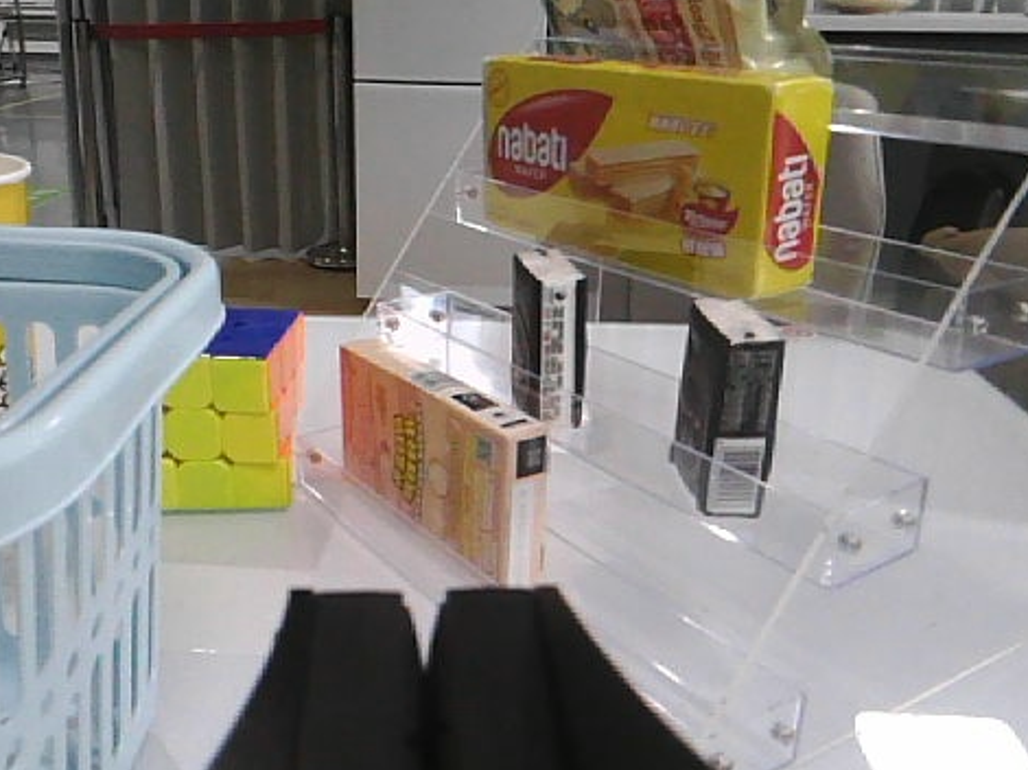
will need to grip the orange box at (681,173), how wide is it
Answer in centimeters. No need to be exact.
9
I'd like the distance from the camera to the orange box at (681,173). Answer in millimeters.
472
